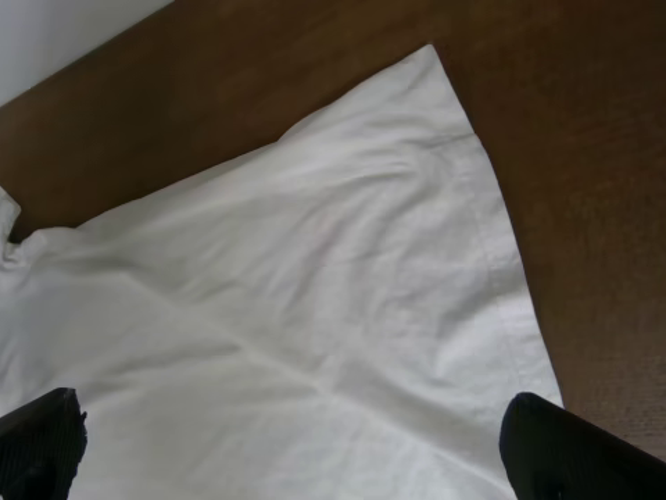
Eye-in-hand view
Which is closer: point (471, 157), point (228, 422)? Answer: point (471, 157)
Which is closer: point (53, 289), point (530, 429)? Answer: point (530, 429)
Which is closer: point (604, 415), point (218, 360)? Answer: point (604, 415)
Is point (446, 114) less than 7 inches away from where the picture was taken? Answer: no
